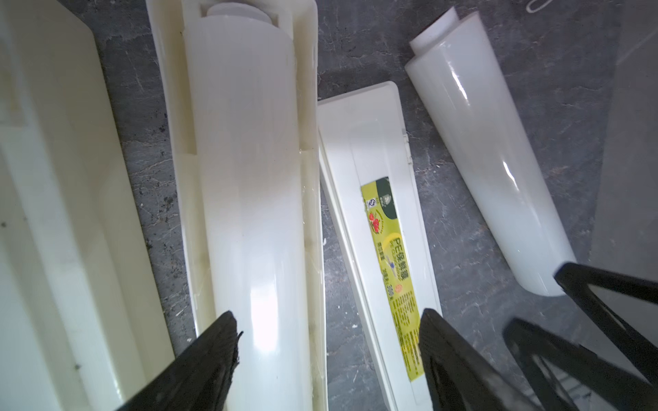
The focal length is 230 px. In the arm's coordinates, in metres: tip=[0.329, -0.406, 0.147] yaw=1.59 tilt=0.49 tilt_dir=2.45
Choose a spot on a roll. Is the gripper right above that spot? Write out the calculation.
Roll: at (455, 74)
Going straight down, the gripper lands at: (299, 271)
Error right in the image ≈ 0.139 m
Error up in the image ≈ 0.134 m
Image right, in the arm's axes = (cos(yaw), sin(yaw)) = (cos(1.59), sin(1.59)) = (-0.019, 1.000)
Image up, in the arm's axes = (-sin(yaw), cos(yaw)) = (-1.000, -0.019)
Move = error right × image right + error up × image up = 0.139 × (-0.019, 1.000) + 0.134 × (-1.000, -0.019) = (-0.137, 0.136) m
New position = tip + move = (0.329, -0.406) + (-0.137, 0.136) = (0.192, -0.270) m
Distance to move = √((-0.137)² + 0.136²) = 0.193 m
Lined up (within 0.02 m)? 0.193 ≥ 0.02, so no
